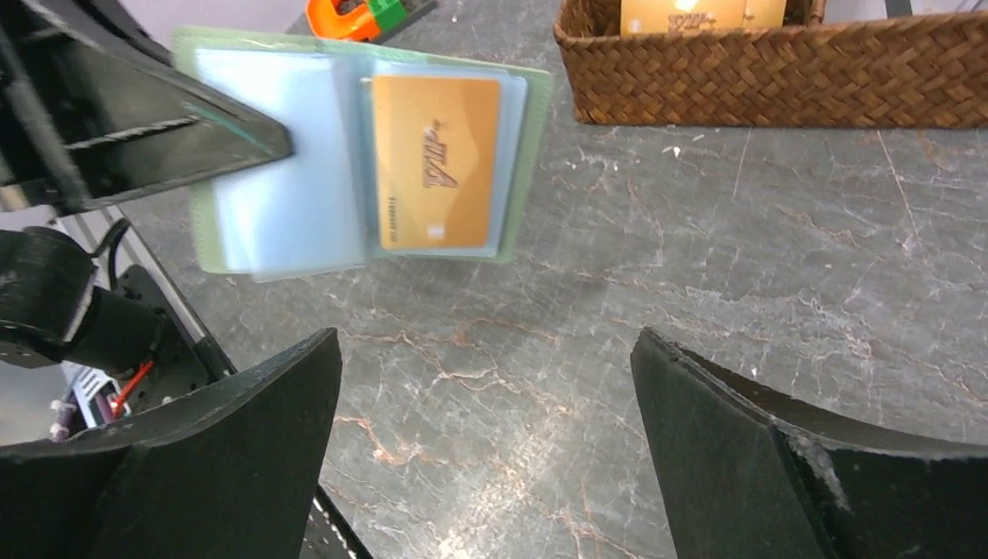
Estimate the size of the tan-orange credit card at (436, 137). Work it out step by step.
Physical size ≈ 7.9 cm
Endpoints: (436, 77), (436, 247)
Size in the image = 247 - 77 = 170 px
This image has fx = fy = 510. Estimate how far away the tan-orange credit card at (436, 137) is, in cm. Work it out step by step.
Depth = focal length × physical size / size in the image = 510 × 7.9 / 170 = 23.7 cm
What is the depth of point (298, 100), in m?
0.204
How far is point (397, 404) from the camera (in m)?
0.341
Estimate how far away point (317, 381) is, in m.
0.127
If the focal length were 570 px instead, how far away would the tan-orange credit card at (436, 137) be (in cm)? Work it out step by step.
Depth = focal length × physical size / size in the image = 570 × 7.9 / 170 = 26.5 cm
